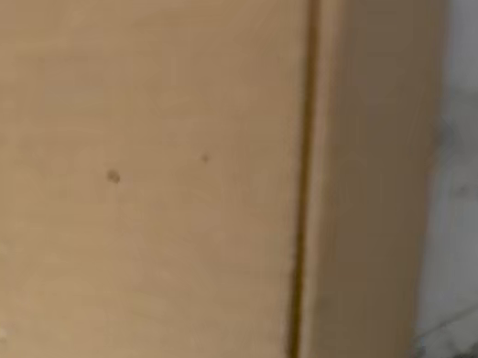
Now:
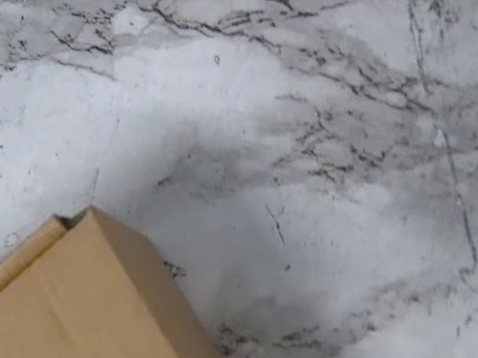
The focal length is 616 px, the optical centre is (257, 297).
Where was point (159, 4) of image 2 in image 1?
out of view
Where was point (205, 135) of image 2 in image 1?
out of view
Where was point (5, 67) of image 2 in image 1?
out of view
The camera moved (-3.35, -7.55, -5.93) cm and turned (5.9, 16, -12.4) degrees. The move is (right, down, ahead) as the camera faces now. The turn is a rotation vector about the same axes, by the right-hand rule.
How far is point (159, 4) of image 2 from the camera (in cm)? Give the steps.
Same point in image 1: out of view, so can't triangulate
Estimated depth ≈ 21.7 cm
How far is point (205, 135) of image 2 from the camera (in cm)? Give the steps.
Same point in image 1: out of view, so can't triangulate
Estimated depth ≈ 21.0 cm
